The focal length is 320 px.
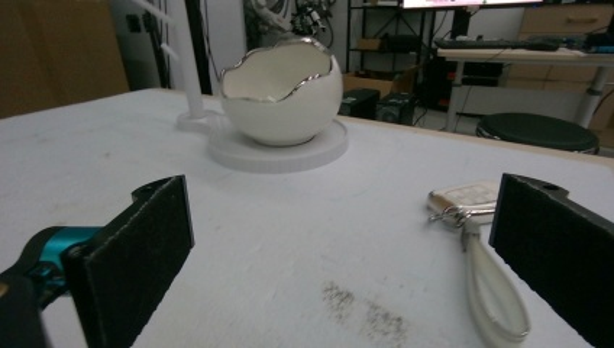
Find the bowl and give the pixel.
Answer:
(281, 93)

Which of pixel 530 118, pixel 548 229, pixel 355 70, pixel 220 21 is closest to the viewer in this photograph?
pixel 548 229

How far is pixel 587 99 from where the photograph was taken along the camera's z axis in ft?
4.815

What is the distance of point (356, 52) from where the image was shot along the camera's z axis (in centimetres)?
316.9

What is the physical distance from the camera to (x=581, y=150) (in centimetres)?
86.3

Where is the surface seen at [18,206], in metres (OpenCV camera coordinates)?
(-0.250, 0.029, 0.271)

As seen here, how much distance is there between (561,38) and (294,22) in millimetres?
2034

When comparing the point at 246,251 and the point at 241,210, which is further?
the point at 241,210

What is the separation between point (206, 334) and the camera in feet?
0.521

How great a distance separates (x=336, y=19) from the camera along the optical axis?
10.111 feet

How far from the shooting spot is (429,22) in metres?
2.861

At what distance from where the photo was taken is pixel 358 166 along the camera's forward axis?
0.326 m

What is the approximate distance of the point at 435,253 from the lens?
20.7 cm

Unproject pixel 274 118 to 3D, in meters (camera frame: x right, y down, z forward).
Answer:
(-0.031, -0.053, 0.302)

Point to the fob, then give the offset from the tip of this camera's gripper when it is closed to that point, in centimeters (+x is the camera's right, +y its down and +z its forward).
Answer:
(467, 197), offset (11.5, 1.2, 13.1)

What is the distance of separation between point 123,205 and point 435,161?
0.989 feet

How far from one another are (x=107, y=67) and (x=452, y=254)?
1713 mm

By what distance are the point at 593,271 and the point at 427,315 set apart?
0.115 metres

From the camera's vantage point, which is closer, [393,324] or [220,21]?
[393,324]
